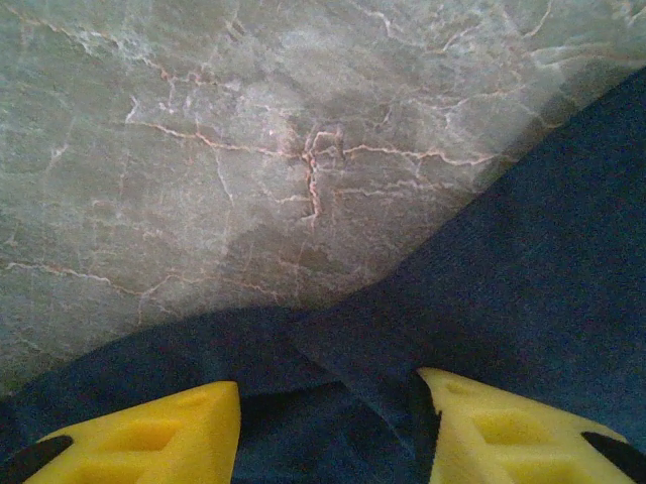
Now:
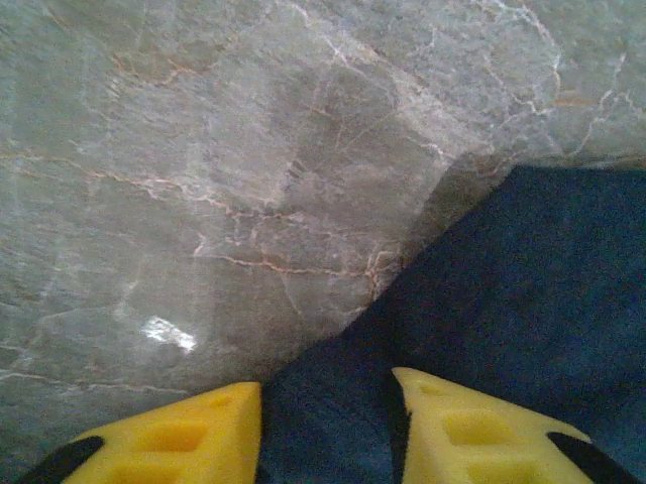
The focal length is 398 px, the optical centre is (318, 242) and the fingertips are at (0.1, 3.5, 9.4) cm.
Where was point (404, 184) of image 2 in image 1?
[347, 56]
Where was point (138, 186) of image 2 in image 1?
[73, 38]
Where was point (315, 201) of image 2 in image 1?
[254, 69]
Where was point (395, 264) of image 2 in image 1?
[334, 148]
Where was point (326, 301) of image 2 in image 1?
[259, 185]
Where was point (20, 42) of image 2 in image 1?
out of view
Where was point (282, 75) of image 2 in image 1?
out of view
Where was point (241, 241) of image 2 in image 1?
[175, 109]
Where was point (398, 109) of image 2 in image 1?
out of view
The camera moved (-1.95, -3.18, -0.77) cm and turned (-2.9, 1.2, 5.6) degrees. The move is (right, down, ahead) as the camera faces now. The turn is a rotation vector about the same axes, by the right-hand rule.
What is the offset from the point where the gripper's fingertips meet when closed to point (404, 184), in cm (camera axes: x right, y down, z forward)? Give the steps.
Match in image 1: (347, 56)
Lens distortion: small
With the camera's turn undone = (347, 56) rotated by (2.9, -1.2, -5.6) degrees = (320, 29)
Disparity in y = 29 - 184 = -155 px
Pixels from centre = 29 - 242 = -213 px
Depth = (focal length * move down - pixels from centre * move ahead) / disparity = (398 * (-3.18) - (-213) * (-0.77)) / (-155) = (-1265.64 - 164.01) / (-155) = -1429.65 / (-155) = 9.2 cm
Right of the camera = (x - centre x) * depth / focal length = (404 - 318) * 9.2 / 398 = 2.0 cm
Down from the camera = (y - centre y) * depth / focal length = (184 - 242) * 9.2 / 398 = -1.3 cm
From the fingertips = (right, down, depth) - fingertips = (2.0, -1.3, 9.2) - (0.1, 3.5, 9.4) = (1.9, -4.8, -0.2) cm
If I closed now, would that point be between the fingertips? no
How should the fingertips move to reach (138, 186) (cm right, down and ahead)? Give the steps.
Match in image 1: (73, 38)
Lens distortion: small
With the camera's turn undone = (73, 38) rotated by (2.9, -1.2, -5.6) degrees = (34, 35)
Disparity in y = 35 - 186 = -151 px
Pixels from centre = 35 - 242 = -207 px
Depth = (focal length * move down - pixels from centre * move ahead) / disparity = (398 * (-3.18) - (-207) * (-0.77)) / (-151) = (-1265.64 - 159.39) / (-151) = -1425.03 / (-151) = 9.4 cm
Right of the camera = (x - centre x) * depth / focal length = (138 - 318) * 9.4 / 398 = -4.3 cm
Down from the camera = (y - centre y) * depth / focal length = (186 - 242) * 9.4 / 398 = -1.3 cm
From the fingertips = (right, down, depth) - fingertips = (-4.3, -1.3, 9.4) - (0.1, 3.5, 9.4) = (-4.4, -4.8, 0.0) cm
If I closed now, would that point be between the fingertips? no
